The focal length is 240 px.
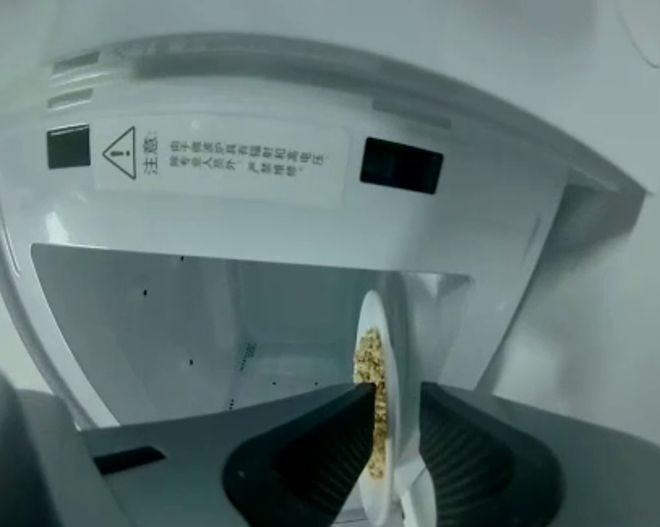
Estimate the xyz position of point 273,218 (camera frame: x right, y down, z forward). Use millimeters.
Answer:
(-16, -13, 70)

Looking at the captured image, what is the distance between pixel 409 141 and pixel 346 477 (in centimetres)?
12.1

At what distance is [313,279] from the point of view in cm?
36.2

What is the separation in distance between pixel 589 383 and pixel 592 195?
0.078m

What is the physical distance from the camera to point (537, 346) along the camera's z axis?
85mm

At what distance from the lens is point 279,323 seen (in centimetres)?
40.0

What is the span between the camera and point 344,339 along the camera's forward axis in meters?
0.399

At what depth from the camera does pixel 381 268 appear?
0.251ft

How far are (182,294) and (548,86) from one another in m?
0.316

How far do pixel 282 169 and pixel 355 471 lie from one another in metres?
0.117

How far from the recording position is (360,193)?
6.6 centimetres

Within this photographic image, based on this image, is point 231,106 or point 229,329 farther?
point 229,329

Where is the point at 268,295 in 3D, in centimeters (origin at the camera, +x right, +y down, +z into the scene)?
(-9.4, 4.8, 37.9)

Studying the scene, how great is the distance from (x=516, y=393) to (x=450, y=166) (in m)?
0.121

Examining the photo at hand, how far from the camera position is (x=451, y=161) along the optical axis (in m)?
0.060

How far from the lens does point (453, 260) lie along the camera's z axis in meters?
0.075

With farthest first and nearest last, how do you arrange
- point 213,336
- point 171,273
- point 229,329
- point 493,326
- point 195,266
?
point 229,329, point 213,336, point 195,266, point 171,273, point 493,326

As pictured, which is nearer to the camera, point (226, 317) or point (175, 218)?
point (175, 218)

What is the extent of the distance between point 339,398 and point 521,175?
10.2 cm

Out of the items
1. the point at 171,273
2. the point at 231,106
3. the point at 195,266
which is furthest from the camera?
the point at 195,266

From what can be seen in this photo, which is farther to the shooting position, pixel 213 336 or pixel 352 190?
pixel 213 336

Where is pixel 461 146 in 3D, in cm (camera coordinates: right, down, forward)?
(3.5, -3.4, 5.8)

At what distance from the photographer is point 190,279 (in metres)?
0.277
